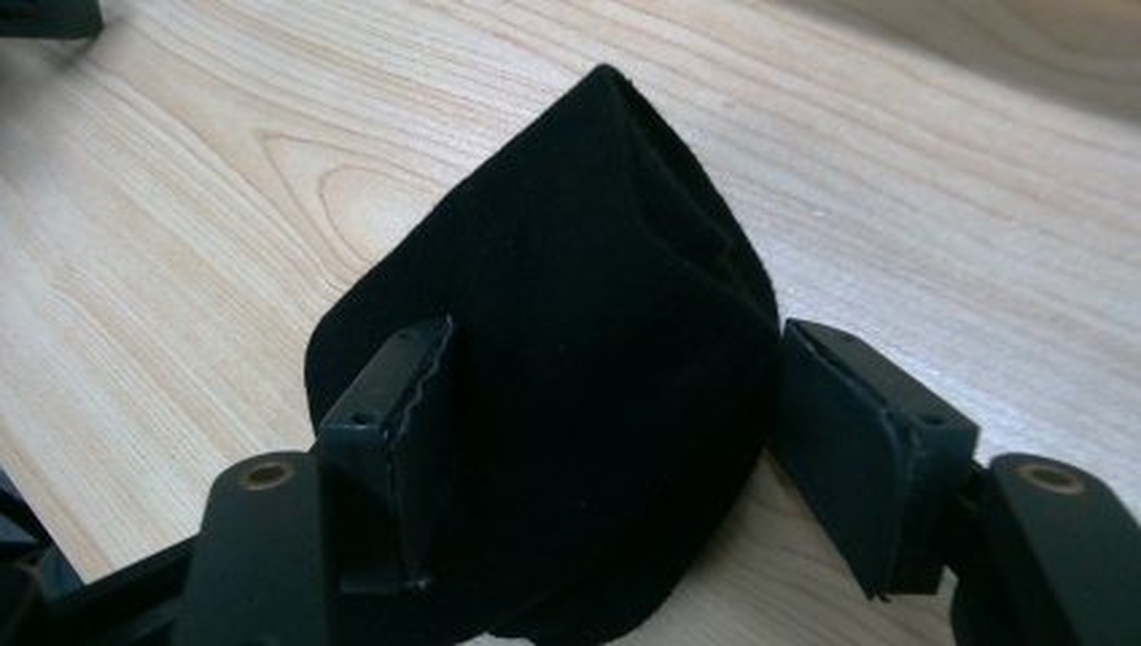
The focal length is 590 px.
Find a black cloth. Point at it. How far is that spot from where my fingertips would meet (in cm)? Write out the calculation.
Where the fingertips would meet: at (615, 356), depth ~ 11.2 cm
Black cloth: at (644, 445), depth ~ 8.4 cm
Ahead = object depth - fingertip depth = 8.4 - 11.2 = -2.8 cm
Right of the fingertips ~ 0.2 cm
Down from the fingertips ~ 1.1 cm
Distance = sqrt(ahead**2 + right**2 + down**2) = sqrt((-2.8)**2 + 0.2**2 + 1.1**2) = 3.0 cm
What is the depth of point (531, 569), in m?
0.089
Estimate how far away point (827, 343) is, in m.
0.082
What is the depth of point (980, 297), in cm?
10.7
